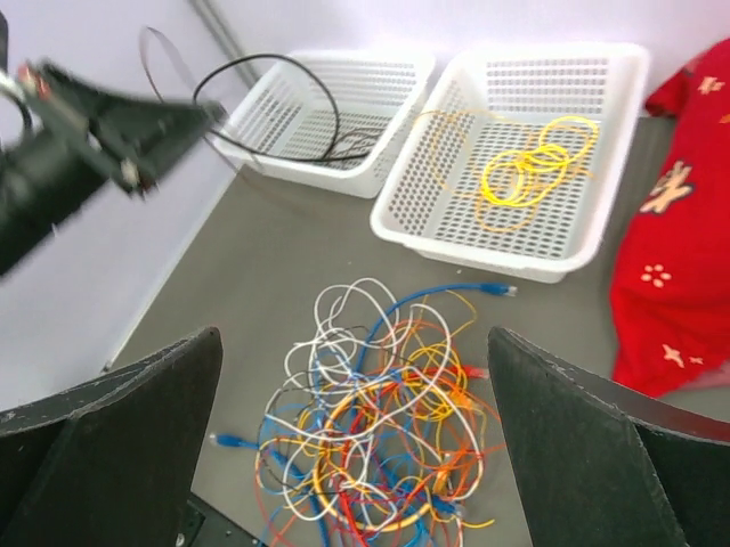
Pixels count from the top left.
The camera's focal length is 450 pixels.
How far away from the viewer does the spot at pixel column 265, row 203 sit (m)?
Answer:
About 0.822 m
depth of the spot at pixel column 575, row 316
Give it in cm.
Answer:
About 51.8 cm
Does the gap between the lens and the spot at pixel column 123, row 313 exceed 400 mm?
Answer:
Yep
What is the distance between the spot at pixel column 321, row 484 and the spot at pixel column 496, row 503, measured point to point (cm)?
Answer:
About 19.9 cm
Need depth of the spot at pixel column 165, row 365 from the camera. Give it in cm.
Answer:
About 10.7 cm
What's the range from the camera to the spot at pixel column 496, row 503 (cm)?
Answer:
About 45.0 cm
